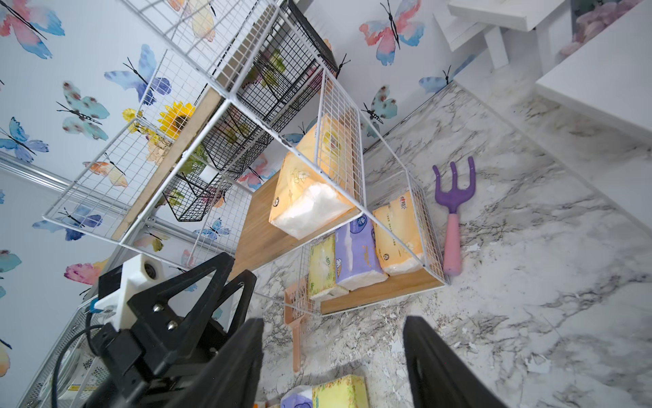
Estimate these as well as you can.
- Is it the spot at pixel (423, 89) or the spot at pixel (132, 348) that's closer to the camera?
= spot at pixel (132, 348)
- Which is the closer of the two, the yellow-green at pixel (323, 265) or the spot at pixel (584, 363)?
= spot at pixel (584, 363)
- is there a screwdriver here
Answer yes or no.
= no
